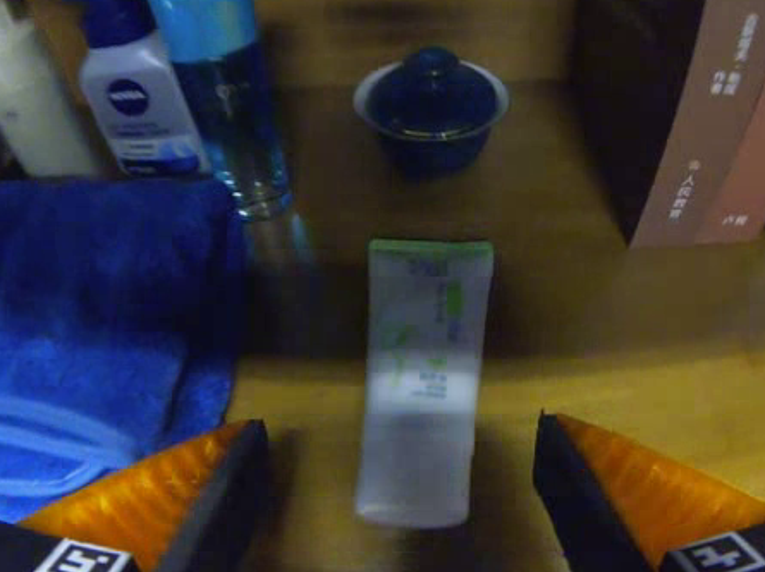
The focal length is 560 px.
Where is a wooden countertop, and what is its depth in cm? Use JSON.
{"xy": [753, 370], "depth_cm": 19.2}
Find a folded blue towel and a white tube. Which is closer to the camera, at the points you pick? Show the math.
Folded blue towel: pixel (31, 337), depth ≈ 15.4 cm
White tube: pixel (423, 378), depth ≈ 20.4 cm
Compare the depths: 15.4 < 20.4
Answer: folded blue towel
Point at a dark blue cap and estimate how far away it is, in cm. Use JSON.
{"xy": [104, 7], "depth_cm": 22.0}
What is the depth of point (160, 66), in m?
0.240
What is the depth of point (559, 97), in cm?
34.8
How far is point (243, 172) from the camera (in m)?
0.254
